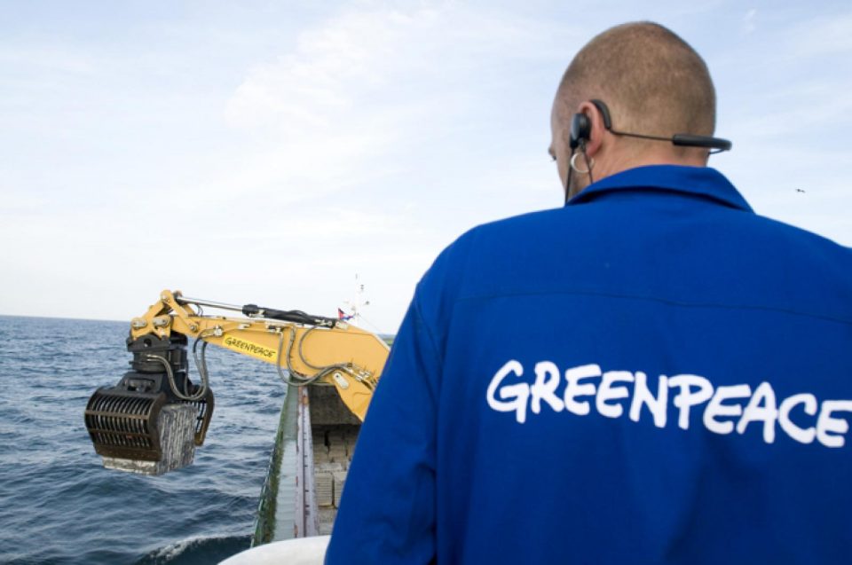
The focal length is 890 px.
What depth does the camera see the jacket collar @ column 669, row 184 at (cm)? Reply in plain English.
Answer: Relative to the camera, the jacket collar @ column 669, row 184 sits at a depth of 100.3 cm.
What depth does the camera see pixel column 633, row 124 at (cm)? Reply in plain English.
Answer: Relative to the camera, pixel column 633, row 124 sits at a depth of 107.4 cm.
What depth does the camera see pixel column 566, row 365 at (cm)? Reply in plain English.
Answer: Relative to the camera, pixel column 566, row 365 sits at a depth of 93.0 cm.
